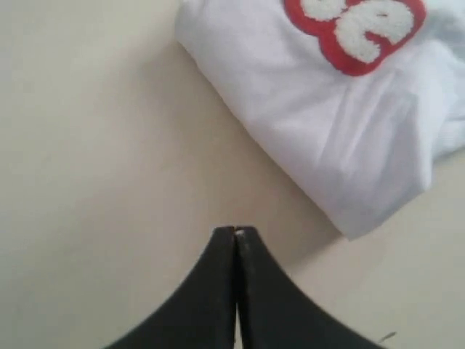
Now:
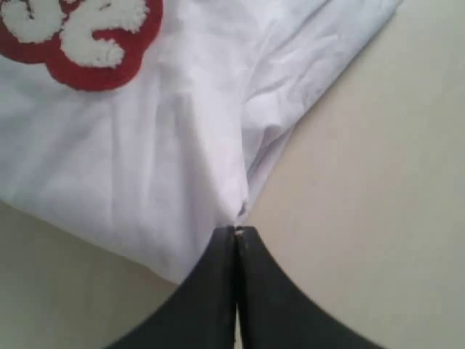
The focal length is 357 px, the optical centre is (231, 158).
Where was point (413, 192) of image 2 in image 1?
out of view
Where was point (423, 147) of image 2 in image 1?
out of view
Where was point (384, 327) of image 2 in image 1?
[447, 332]
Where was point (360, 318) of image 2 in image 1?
[432, 318]
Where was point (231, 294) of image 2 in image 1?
on the gripper
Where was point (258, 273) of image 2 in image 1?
on the gripper
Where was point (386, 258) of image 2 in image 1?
out of view
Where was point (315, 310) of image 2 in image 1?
on the gripper
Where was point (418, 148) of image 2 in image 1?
out of view
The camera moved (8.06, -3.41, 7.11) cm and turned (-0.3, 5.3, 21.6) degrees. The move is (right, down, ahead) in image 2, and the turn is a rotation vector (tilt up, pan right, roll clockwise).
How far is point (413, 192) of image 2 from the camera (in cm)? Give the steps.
In image 1: out of view, so can't triangulate
Depth by eye ≈ 22.5 cm
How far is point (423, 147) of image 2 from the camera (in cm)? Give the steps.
In image 1: out of view, so can't triangulate
Depth by eye ≈ 23.1 cm
